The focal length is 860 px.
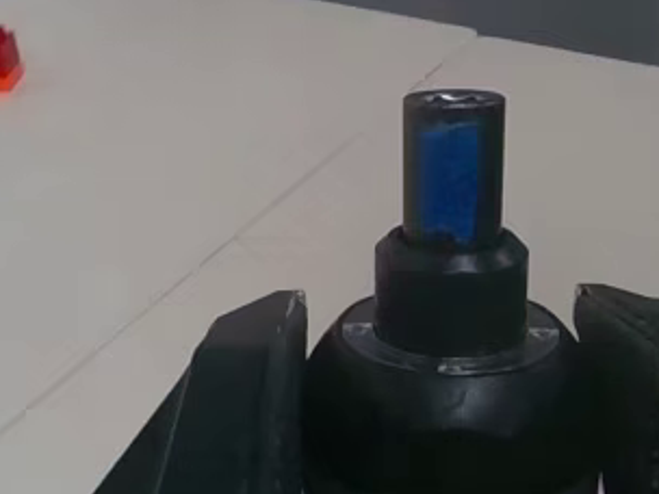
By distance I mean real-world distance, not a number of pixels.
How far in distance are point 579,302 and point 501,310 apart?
0.014 m

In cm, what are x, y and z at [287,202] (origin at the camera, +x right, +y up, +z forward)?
(-2.0, 2.4, 44.8)

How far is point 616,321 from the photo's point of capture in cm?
8.3

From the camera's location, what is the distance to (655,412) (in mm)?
72

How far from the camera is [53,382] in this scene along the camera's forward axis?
34.3cm

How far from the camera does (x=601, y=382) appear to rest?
8.6cm

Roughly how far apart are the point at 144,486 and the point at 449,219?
0.036 metres

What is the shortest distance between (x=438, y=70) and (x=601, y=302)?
530 millimetres

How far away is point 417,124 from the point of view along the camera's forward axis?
8.0 cm

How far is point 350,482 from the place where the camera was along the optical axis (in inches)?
3.36

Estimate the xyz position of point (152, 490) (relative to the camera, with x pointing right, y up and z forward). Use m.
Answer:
(-0.013, -0.019, 0.067)

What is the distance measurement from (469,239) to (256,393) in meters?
0.025

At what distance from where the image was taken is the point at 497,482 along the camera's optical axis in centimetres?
8.1

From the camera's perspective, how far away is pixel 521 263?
84 millimetres

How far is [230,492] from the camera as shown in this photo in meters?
0.065

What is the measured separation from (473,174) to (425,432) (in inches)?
0.97

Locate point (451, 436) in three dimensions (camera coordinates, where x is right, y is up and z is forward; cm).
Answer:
(1.2, -1.8, 8.1)

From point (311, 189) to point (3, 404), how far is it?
0.191 meters
